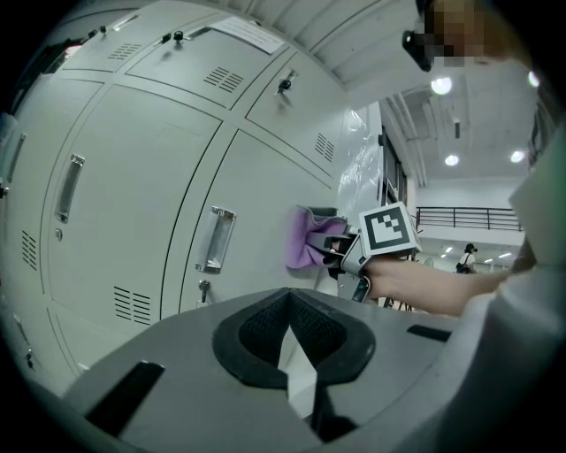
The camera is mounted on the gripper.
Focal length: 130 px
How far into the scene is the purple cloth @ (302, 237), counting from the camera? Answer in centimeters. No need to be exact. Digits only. 28
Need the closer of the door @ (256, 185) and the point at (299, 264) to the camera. door @ (256, 185)
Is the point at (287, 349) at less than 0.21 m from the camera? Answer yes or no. no
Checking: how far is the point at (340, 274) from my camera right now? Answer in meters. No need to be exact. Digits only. 0.21
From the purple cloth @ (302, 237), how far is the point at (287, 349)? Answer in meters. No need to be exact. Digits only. 0.33
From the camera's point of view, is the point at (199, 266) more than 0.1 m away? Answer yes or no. yes
